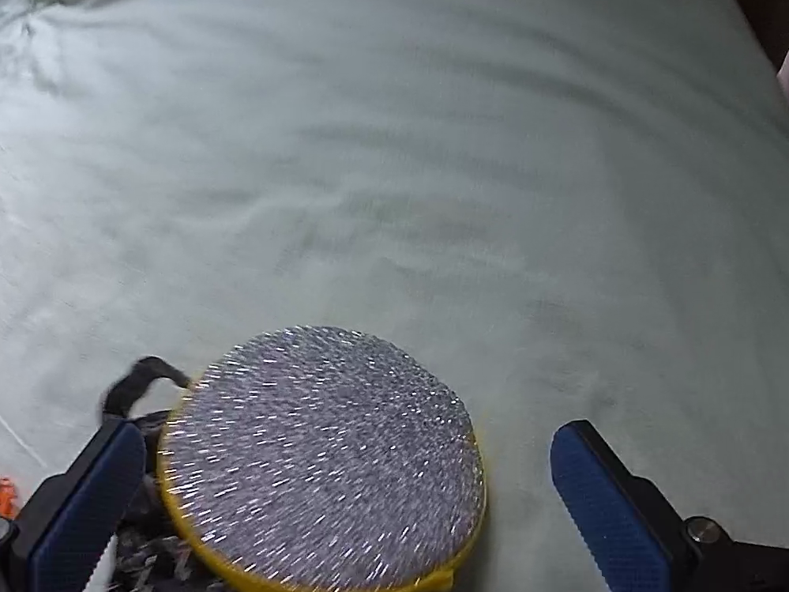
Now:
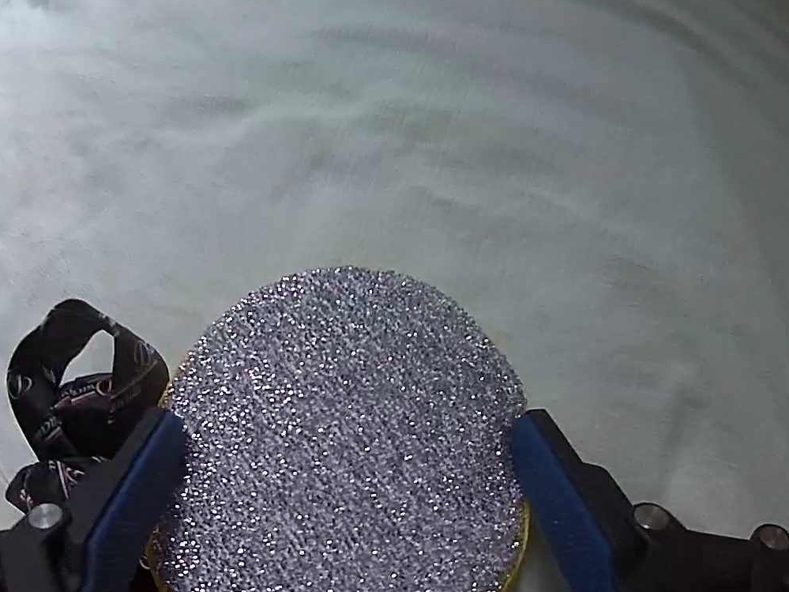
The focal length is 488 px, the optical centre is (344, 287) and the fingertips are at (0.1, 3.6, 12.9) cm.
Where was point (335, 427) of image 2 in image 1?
[341, 429]
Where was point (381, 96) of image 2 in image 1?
[354, 186]
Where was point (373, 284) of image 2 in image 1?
[349, 338]
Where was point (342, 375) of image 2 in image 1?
[338, 396]
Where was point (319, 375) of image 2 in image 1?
[321, 396]
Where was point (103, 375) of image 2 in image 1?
[169, 412]
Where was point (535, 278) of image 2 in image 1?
[473, 319]
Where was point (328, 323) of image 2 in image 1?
[323, 361]
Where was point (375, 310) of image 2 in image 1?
[354, 355]
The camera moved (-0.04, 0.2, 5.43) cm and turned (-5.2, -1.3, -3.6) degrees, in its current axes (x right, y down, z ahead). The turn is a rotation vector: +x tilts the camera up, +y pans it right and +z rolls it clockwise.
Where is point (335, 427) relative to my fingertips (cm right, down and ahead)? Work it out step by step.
Match in image 1: (341, 429)
Lens distortion: small
Corrected for the turn = (341, 429) rotated by (5.2, 1.3, 3.6) degrees = (345, 382)
Disparity in y = 382 - 427 = -45 px
Pixels from centre = 382 - 287 = 95 px
Depth = (focal length * move down - pixels from centre * move ahead) / disparity = (488 * 0.2 - 95 * 5.43) / (-45) = (97.6 - 515.85) / (-45) = -418.25 / (-45) = 9.3 cm
Right of the camera = (x - centre x) * depth / focal length = (335 - 344) * 9.3 / 488 = -0.2 cm
Down from the camera = (y - centre y) * depth / focal length = (427 - 287) * 9.3 / 488 = 2.7 cm
Offset = (right, down, depth) - fingertips = (-0.2, 2.7, 9.3) - (0.1, 3.6, 12.9) = (-0.3, -0.9, -3.6) cm
Would closing now pinch that exact spot? maybe
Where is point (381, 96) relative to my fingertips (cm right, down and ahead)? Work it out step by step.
Match in image 1: (354, 186)
Lens distortion: too large to triangulate
Depth: about 17.3 cm
Right of the camera: about 1.4 cm
Down from the camera: about -7.2 cm
Offset = (right, down, depth) - fingertips = (1.4, -7.2, 17.3) - (0.1, 3.6, 12.9) = (1.3, -10.8, 4.4) cm
Would closing now pinch that exact spot? no
